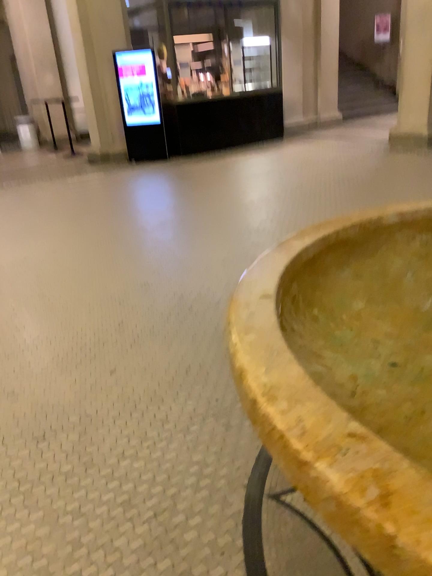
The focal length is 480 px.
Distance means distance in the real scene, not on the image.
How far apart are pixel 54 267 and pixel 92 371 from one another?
1.68 metres

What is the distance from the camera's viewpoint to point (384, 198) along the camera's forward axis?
4480mm

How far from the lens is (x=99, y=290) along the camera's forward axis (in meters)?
3.41

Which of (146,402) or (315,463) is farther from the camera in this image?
(146,402)

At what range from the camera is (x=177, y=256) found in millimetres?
3812

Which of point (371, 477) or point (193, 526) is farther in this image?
point (193, 526)

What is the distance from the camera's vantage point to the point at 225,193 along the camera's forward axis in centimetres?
500

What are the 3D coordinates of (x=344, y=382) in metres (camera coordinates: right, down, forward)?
(0.32, 0.25, 1.18)

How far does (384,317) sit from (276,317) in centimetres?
31

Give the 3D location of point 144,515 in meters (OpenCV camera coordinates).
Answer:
(-0.24, 0.80, 1.63)

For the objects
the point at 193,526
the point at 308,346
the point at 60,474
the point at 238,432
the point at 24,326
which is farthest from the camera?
the point at 24,326

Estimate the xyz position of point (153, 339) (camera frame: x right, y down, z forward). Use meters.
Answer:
(-0.35, 0.33, 2.69)

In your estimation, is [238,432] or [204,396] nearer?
[238,432]

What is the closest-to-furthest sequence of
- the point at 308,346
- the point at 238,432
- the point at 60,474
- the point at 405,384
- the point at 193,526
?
the point at 405,384, the point at 308,346, the point at 193,526, the point at 60,474, the point at 238,432

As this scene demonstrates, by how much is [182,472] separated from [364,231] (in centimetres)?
116

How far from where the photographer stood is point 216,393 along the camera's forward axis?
2211 mm

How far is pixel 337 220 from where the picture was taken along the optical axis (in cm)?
181

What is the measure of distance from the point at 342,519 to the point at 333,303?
0.84 metres

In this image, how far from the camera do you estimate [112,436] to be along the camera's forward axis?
78.6 inches

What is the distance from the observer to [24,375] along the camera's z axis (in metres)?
2.48

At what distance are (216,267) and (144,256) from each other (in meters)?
0.68

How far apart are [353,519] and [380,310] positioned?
32.0 inches

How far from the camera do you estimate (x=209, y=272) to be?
3.49 m
